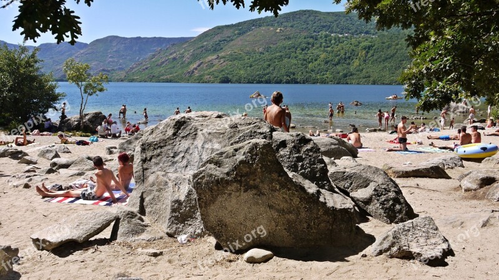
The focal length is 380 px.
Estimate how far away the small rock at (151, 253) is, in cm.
553.5
